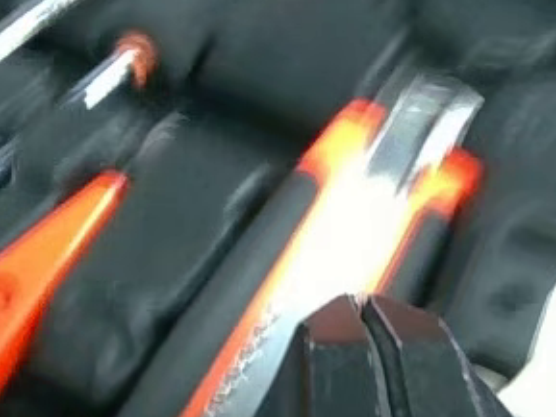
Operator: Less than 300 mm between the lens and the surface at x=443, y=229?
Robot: Yes.
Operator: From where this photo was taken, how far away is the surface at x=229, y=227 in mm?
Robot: It's about 130 mm away.
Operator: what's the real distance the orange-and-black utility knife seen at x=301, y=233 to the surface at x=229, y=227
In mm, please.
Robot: About 14 mm.
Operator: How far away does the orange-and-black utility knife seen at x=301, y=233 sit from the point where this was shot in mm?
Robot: Estimated at 124 mm.
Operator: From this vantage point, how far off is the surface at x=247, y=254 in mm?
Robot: That's 119 mm.
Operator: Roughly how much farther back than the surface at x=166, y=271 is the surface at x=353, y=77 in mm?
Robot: The surface at x=353, y=77 is farther by 37 mm.
